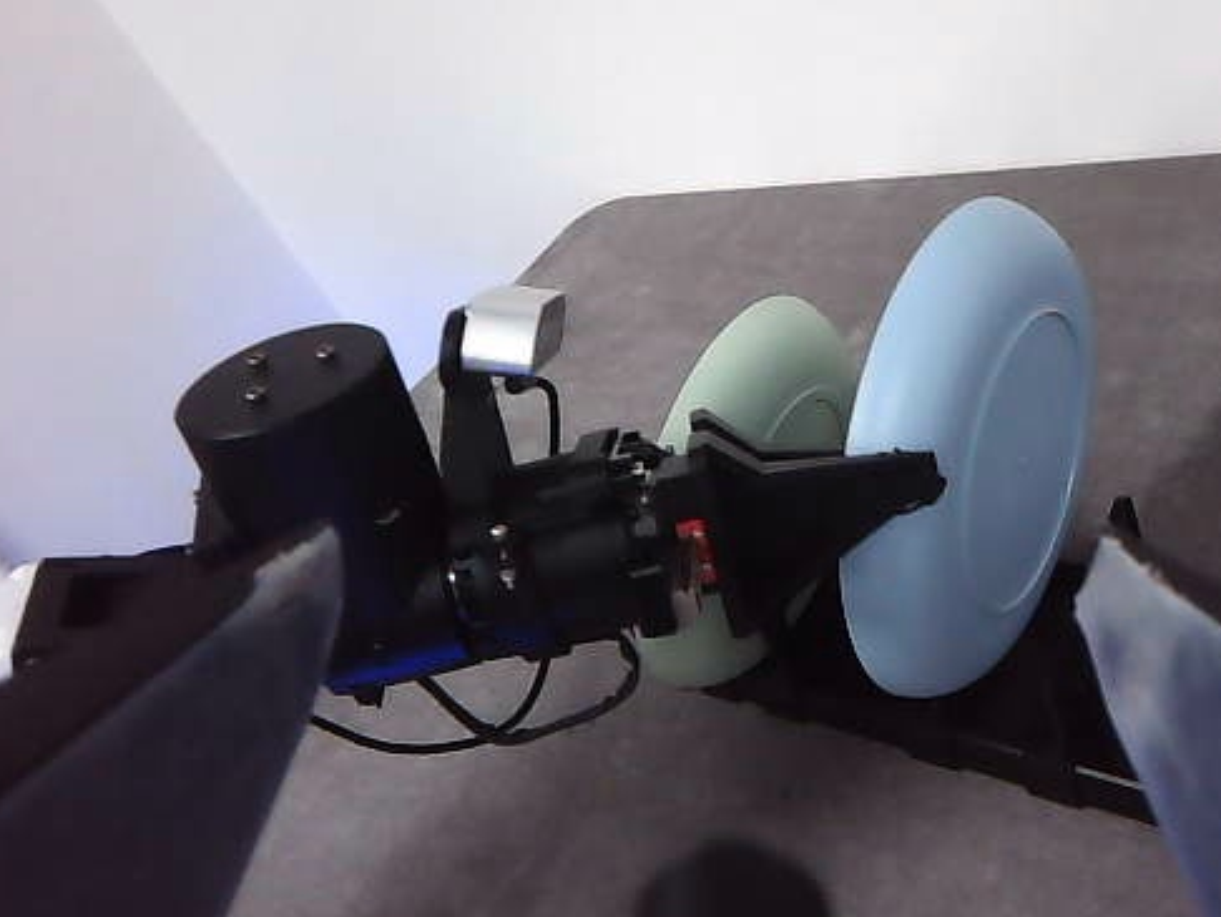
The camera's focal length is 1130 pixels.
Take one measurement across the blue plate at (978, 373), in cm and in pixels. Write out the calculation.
Physical size ~ 19.1 cm
Edges: (938, 693), (993, 199)
Size in pixels = sqrt((993 - 938)**2 + (693 - 199)**2) = 497 px
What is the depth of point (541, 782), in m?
0.620
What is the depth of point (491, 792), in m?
0.630
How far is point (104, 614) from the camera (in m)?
0.348
